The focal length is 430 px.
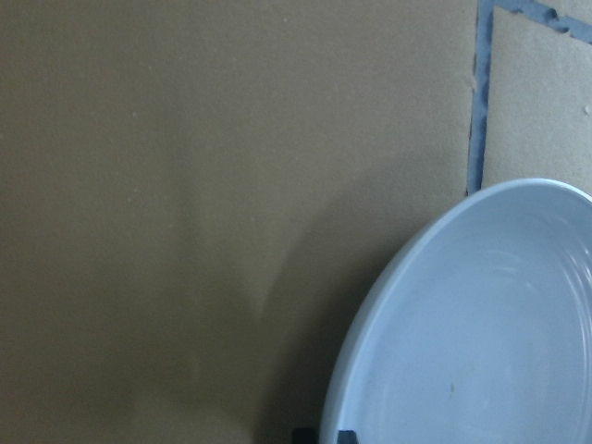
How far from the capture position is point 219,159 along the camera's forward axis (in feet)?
0.466

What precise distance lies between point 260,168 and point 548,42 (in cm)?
16.6

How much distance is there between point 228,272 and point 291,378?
0.047m

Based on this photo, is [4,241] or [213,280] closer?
[4,241]

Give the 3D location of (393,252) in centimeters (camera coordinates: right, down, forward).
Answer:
(3.9, 1.2, 17.4)

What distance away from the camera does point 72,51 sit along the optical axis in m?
0.122

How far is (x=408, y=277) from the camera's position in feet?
0.561

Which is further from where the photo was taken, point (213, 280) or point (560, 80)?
point (560, 80)

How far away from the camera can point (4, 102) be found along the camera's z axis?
0.115 meters

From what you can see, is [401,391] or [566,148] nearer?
[401,391]

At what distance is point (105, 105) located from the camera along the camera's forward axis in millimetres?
126

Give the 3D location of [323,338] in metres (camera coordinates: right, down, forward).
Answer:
(0.010, 0.043, 0.162)

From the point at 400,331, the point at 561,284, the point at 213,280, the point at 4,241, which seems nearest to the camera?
the point at 4,241

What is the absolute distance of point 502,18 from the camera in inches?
7.73

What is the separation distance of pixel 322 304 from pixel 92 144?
9.4cm

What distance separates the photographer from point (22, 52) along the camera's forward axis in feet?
0.382

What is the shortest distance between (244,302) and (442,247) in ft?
0.279

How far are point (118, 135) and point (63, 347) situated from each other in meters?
0.064

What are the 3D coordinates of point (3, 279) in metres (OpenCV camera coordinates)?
(-0.080, 0.015, 0.117)

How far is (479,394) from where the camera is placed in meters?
0.197

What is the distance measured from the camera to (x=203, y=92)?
0.456 ft

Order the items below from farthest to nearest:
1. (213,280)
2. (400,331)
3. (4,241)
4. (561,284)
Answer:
(561,284), (400,331), (213,280), (4,241)

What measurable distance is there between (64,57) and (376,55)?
0.357ft
